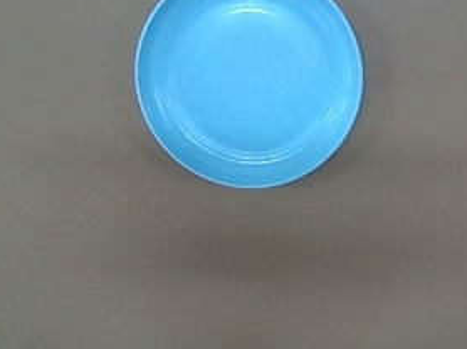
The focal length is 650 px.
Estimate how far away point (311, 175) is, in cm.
61.6
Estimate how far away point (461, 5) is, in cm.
57.4
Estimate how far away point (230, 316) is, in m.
0.657
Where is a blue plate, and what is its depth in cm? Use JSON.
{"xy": [247, 64], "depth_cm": 58.3}
